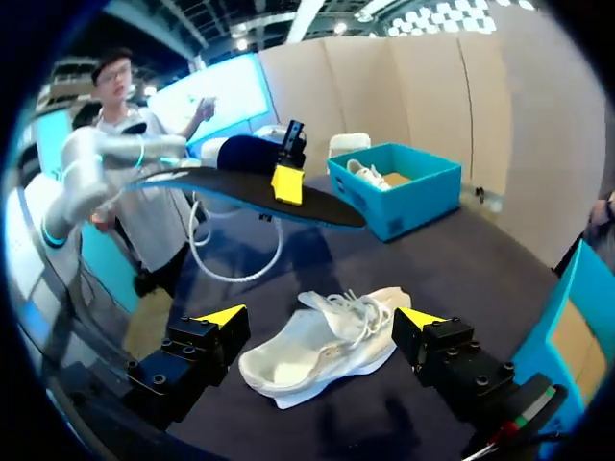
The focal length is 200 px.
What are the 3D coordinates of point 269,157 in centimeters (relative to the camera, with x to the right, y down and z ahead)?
(-6.5, -10.0, 23.7)

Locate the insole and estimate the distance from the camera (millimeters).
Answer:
[259,186], 169 millimeters

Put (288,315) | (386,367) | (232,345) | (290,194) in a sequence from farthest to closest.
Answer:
1. (288,315)
2. (386,367)
3. (290,194)
4. (232,345)

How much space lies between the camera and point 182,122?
1.254 metres

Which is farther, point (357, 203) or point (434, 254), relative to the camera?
point (357, 203)

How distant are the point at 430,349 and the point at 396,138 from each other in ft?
7.955

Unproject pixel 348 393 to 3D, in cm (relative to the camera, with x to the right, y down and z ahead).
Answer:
(4.2, 24.2, 24.1)

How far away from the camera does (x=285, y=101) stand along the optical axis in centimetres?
158.0

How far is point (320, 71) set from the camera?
4.832ft

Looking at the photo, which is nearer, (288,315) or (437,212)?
(288,315)

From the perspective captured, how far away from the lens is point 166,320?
4.487 ft

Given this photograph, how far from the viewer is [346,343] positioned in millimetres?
221

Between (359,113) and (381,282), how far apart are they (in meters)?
1.972

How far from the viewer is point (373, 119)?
6.091 feet

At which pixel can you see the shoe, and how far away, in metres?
(327, 354), 0.209 metres

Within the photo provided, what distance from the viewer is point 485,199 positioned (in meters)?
1.744

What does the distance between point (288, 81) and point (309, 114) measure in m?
0.412

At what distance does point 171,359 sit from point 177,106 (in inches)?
79.08

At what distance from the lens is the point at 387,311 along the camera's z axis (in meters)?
0.266
